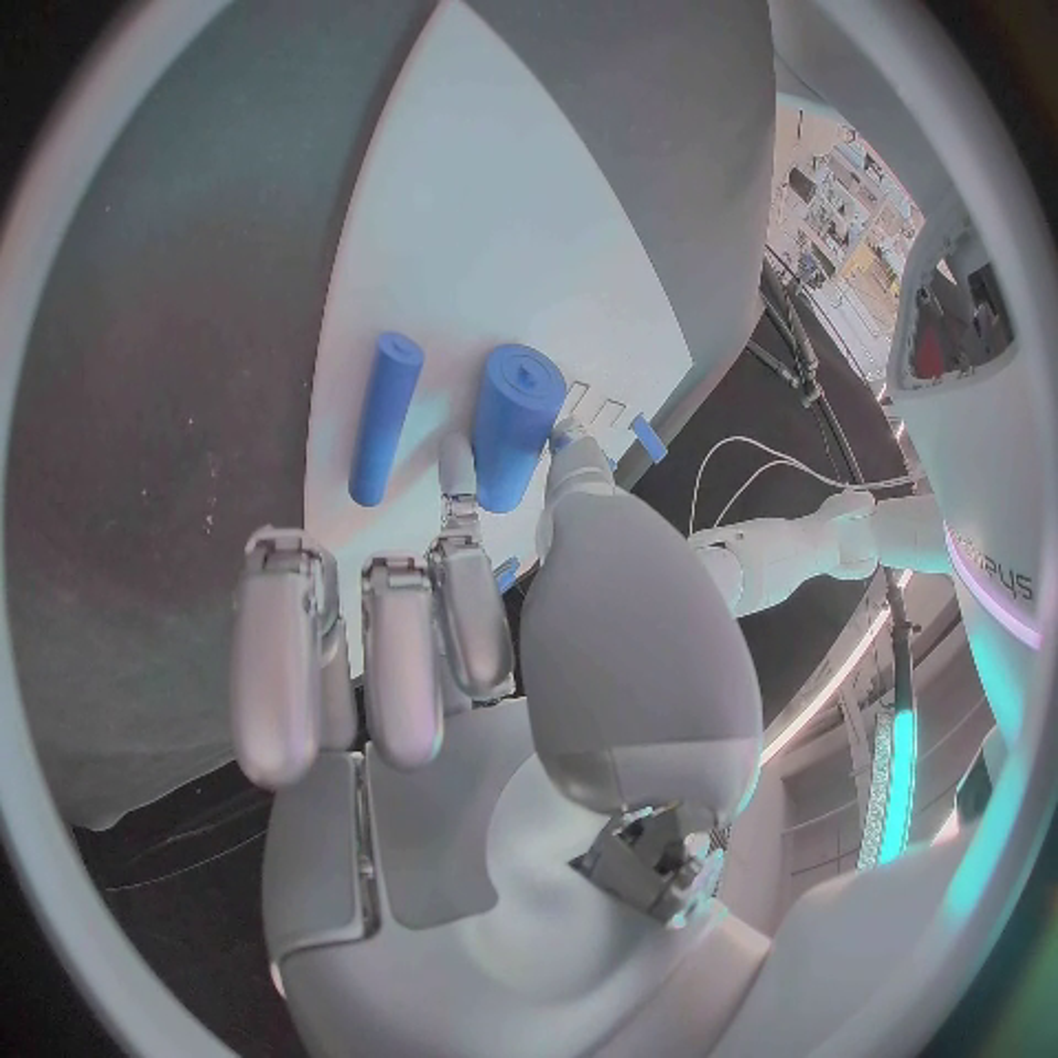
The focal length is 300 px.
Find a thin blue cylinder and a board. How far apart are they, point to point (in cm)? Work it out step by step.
Thin blue cylinder: pixel (384, 417), depth ≈ 7.9 cm
Board: pixel (508, 199), depth ≈ 6.7 cm
Gap in the image plane ≈ 6.3 cm
Depth gap = 7.9 − 6.7 = 1.2 cm
Distance = √(gap in the image plane² + depth gap²) = √(6.3² + 1.2²) = 6.4 cm
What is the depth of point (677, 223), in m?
0.118
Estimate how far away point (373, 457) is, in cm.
8.7
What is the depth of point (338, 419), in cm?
8.4
